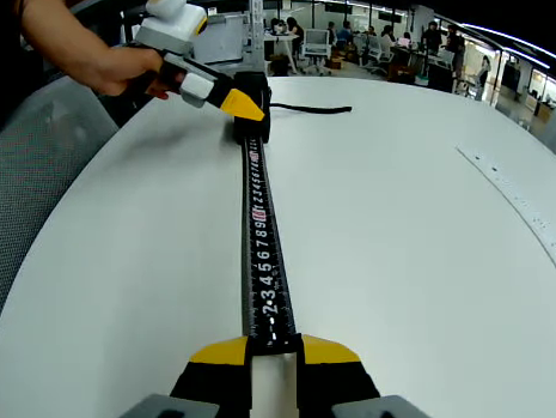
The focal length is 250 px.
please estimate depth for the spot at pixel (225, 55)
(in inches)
43.5 inches
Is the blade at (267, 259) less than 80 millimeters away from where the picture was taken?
no
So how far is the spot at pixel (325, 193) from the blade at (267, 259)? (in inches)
4.0 inches
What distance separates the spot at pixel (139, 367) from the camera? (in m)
0.112 meters
